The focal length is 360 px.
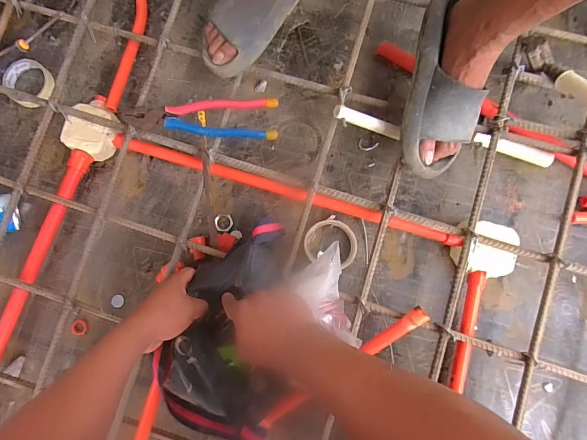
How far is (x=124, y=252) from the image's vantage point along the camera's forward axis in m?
0.635

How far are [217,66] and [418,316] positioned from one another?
51.2 cm

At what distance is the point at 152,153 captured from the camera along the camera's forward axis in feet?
2.082

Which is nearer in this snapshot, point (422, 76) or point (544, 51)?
point (422, 76)

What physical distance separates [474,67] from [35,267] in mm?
764

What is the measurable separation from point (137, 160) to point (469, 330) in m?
0.658

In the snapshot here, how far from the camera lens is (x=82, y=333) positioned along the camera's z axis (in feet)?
2.025

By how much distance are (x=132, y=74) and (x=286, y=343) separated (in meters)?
0.584

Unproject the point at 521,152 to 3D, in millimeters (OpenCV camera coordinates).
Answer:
(396, -119, 686)

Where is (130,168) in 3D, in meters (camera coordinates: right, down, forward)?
(-0.309, -0.097, 0.657)

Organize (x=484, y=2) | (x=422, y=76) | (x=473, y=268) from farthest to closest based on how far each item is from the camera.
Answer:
(x=473, y=268) → (x=422, y=76) → (x=484, y=2)

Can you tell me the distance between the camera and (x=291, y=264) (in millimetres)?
598

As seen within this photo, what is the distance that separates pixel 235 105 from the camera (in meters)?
0.599

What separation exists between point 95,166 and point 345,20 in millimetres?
551

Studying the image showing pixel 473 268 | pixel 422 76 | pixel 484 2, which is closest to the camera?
pixel 484 2

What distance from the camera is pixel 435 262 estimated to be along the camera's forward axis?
657mm

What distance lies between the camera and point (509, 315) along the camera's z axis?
67.1 cm

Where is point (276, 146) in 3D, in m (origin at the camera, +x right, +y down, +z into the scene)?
(-0.033, -0.138, 0.679)

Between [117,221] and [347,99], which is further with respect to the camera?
[347,99]

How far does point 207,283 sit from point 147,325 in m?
0.118

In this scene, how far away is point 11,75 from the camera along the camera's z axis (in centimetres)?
65.1

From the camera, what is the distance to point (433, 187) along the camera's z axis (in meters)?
0.679

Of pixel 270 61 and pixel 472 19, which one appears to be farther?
pixel 270 61
